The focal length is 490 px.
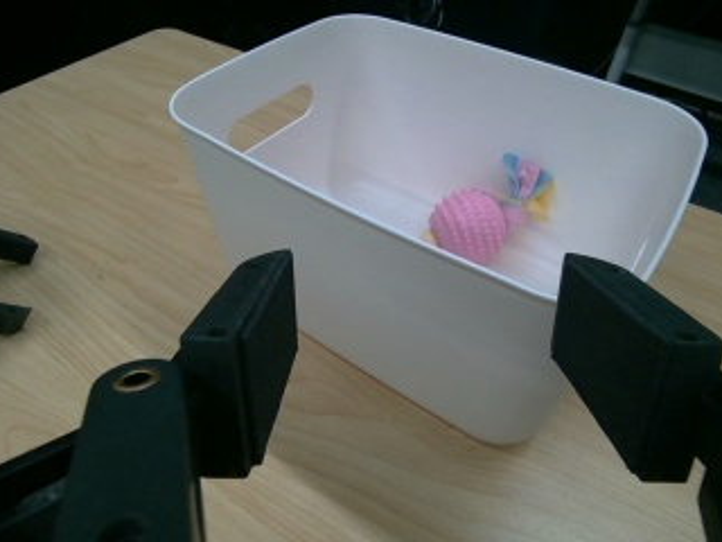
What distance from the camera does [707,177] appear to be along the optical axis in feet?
4.897

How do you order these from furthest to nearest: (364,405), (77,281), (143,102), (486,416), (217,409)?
(143,102) → (77,281) → (364,405) → (486,416) → (217,409)

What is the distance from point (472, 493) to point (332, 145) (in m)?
0.283

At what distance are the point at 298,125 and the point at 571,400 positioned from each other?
27.3cm

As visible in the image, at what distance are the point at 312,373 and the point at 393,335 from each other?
0.090 m

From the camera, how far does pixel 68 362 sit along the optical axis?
1.096ft

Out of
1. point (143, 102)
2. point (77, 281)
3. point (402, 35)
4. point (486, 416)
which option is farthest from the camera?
point (143, 102)

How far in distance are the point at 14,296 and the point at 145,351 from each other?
0.122 m

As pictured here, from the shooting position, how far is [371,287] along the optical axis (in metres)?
0.241

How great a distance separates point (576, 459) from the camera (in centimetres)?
28.0

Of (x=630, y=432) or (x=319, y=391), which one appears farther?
(x=319, y=391)

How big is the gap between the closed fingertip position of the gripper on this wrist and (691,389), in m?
0.056

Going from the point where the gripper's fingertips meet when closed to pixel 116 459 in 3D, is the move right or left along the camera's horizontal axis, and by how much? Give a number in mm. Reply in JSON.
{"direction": "left", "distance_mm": 41}

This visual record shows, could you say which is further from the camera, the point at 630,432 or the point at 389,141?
the point at 389,141

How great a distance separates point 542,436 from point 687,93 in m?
1.948

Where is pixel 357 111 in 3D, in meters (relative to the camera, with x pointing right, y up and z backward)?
(-0.002, 0.130, -0.401)

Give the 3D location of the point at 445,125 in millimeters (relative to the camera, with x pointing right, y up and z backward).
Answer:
(64, 110, -369)

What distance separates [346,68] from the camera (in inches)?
14.81

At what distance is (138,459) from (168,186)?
1.459ft

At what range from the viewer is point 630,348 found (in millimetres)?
77

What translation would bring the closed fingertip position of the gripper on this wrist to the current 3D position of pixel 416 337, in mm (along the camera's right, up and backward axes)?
(13, -27, -131)

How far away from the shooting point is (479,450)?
0.285m

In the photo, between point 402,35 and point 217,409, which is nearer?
point 217,409

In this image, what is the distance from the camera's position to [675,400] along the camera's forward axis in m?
0.070

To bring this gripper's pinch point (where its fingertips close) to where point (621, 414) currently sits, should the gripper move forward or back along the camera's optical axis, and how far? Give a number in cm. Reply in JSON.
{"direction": "back", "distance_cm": 3.2}

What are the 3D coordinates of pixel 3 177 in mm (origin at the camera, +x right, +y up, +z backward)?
(-334, 88, -473)

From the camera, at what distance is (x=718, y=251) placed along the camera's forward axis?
391 mm
